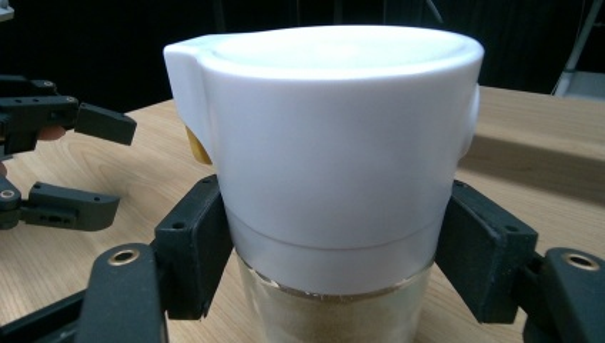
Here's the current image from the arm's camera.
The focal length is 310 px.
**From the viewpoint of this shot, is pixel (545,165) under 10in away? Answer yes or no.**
Yes.

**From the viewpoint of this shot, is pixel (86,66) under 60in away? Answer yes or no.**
Yes.

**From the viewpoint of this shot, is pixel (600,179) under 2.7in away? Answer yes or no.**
No.

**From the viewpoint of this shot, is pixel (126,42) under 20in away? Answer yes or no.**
No.

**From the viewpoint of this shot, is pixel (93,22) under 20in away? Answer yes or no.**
No.

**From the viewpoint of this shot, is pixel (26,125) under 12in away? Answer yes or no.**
Yes.

